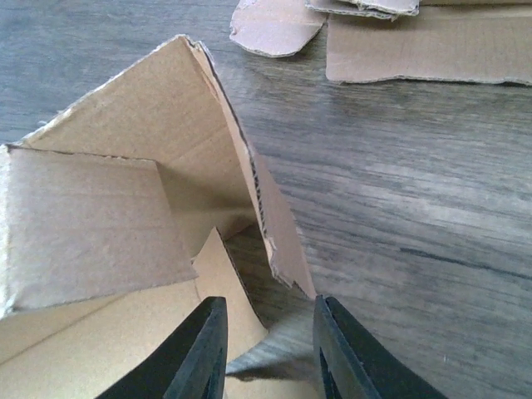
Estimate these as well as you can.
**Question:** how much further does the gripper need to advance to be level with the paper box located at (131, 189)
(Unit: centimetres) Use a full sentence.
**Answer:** The axial distance from the jaws to the paper box located at (131, 189) is 1.7 centimetres.

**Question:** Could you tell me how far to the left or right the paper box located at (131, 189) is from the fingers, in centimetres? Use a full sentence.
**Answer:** The arm's lateral step to align the jaws with the paper box located at (131, 189) is 4.2 centimetres left.

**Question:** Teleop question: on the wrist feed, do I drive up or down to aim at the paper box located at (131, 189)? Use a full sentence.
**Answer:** To point straight at the paper box located at (131, 189), the robot's hand shifts in its camera picture up.

